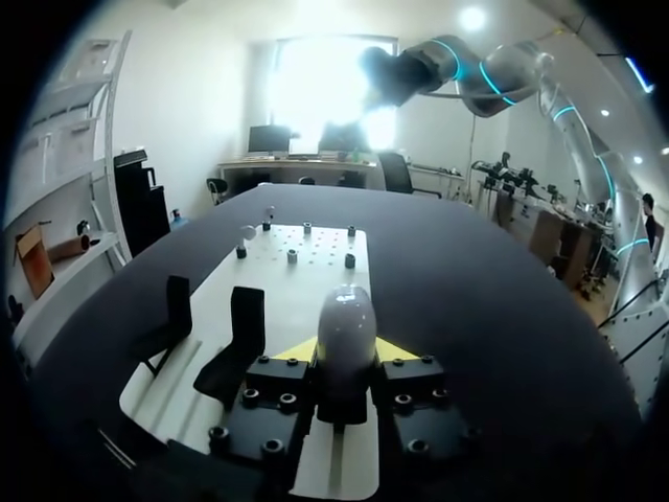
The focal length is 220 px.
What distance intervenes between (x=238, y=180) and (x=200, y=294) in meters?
2.63

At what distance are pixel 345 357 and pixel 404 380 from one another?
2.3cm

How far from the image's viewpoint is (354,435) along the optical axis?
0.08m

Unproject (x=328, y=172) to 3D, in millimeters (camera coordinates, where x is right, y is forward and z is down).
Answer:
(-166, 2178, -875)

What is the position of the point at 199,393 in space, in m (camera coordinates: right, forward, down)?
(-0.083, 0.087, 0.079)

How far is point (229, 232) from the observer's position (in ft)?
0.99

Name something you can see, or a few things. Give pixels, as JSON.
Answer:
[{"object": "earbud case", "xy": [345, 317]}]

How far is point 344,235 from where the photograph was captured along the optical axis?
29.5 cm

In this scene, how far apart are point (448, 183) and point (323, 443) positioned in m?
2.55

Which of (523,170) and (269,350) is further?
(523,170)

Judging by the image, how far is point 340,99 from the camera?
7.032ft

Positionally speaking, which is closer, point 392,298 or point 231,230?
point 392,298

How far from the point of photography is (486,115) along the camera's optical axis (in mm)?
287

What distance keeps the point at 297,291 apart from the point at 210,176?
2.43 meters

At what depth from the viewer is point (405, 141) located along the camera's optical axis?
2.27 metres

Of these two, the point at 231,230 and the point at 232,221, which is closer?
the point at 231,230

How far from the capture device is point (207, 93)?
1452 mm

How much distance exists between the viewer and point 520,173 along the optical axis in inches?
53.24
